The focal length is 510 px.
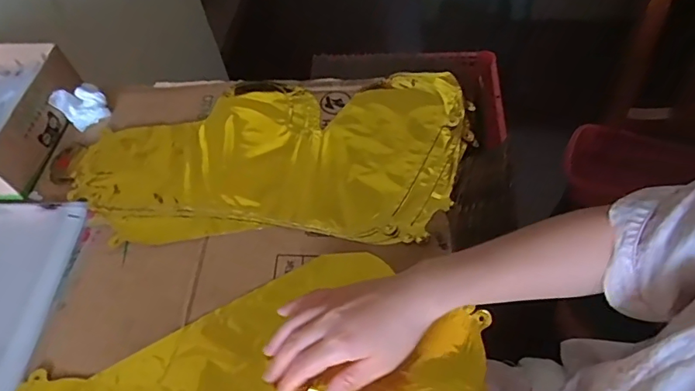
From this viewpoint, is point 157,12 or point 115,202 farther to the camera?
point 157,12

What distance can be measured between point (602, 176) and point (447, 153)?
591 millimetres

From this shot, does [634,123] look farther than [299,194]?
Yes

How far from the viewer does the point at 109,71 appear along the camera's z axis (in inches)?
56.54

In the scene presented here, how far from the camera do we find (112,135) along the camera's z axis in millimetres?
617

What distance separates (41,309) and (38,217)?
0.358ft

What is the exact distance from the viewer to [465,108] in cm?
61.5

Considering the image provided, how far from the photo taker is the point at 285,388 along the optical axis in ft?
1.315

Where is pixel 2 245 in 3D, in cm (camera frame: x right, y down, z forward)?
(-36.2, 5.3, 54.0)

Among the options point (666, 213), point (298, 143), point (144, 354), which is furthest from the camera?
point (298, 143)

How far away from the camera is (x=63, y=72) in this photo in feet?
2.073

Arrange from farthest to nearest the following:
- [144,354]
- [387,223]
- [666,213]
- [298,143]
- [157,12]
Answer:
[157,12], [298,143], [387,223], [144,354], [666,213]

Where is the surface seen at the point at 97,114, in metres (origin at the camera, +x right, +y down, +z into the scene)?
(-0.308, -0.100, 0.633)

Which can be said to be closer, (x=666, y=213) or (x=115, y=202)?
(x=666, y=213)

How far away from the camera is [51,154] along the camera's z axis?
613mm

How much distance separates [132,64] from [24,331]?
3.675 feet

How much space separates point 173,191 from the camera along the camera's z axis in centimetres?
56.1

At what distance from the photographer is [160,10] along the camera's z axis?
1.382 m

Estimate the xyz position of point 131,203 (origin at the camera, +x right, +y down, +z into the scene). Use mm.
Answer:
(-235, 9, 560)

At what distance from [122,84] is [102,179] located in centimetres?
96.1

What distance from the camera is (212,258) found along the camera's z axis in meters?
0.509

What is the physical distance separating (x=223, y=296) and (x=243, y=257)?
0.043 m

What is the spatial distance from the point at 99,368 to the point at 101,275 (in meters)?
0.095
